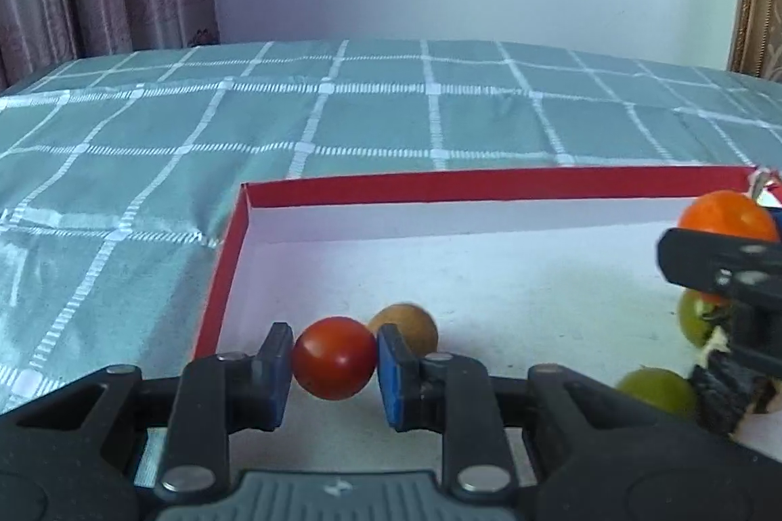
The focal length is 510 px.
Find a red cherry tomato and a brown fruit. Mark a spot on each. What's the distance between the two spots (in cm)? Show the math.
Red cherry tomato: at (334, 356), depth ~ 14.0 cm
Brown fruit: at (417, 316), depth ~ 17.7 cm
Gap across the image ~ 2.9 cm
Depth gap = 17.7 - 14.0 = 3.7 cm
Total distance = sqrt(gap across the image**2 + depth gap**2) = sqrt(2.9**2 + 3.7**2) = 4.7 cm
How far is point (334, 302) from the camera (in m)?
0.217
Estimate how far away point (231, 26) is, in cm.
122.5
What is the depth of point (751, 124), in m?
0.378
